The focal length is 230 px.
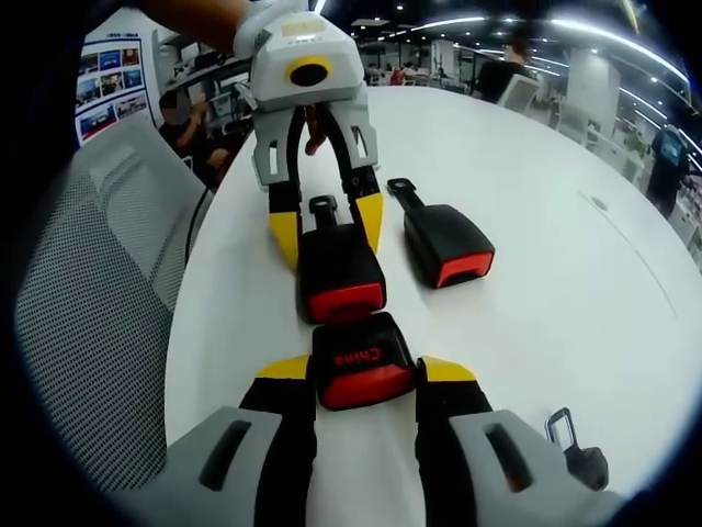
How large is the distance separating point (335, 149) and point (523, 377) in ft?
0.708

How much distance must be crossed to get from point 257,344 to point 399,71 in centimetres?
508.8

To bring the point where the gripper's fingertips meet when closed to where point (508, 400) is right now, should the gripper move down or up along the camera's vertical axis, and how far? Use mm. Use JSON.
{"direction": "down", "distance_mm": 22}

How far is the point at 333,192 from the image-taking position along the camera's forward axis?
0.853 ft

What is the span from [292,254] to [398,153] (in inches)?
10.18

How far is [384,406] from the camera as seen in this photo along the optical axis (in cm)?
10.8

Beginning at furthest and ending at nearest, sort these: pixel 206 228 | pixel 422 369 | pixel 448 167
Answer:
pixel 448 167 → pixel 206 228 → pixel 422 369

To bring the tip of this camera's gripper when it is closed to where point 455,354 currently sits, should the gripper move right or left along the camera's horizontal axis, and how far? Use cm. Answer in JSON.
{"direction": "right", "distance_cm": 5.6}

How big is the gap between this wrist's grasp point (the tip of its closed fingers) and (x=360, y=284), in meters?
0.048

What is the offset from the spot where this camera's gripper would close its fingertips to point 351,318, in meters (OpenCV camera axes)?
(-0.007, -0.029, 0.003)

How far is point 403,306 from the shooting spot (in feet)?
0.499

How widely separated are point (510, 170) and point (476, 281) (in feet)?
0.850

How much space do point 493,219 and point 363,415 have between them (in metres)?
0.214

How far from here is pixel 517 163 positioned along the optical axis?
12.50 inches

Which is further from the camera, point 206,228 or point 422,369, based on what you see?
point 206,228

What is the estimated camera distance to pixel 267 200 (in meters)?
0.265

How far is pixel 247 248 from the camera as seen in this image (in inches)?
8.08

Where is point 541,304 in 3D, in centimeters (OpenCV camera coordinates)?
(14.4, 3.5, 13.7)

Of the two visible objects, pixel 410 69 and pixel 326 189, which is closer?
pixel 326 189

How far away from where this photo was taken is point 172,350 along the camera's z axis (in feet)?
0.430

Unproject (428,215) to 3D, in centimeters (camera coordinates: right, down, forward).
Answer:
(5.7, -3.5, 17.8)

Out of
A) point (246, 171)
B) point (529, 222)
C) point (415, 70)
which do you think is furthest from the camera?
point (415, 70)

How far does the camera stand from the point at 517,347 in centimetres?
11.9

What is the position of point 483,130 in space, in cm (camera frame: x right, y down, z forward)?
(32.0, -33.1, 46.1)

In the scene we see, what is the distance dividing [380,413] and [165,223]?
293mm

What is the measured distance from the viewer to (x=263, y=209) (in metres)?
0.251

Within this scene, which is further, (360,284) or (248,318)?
(248,318)
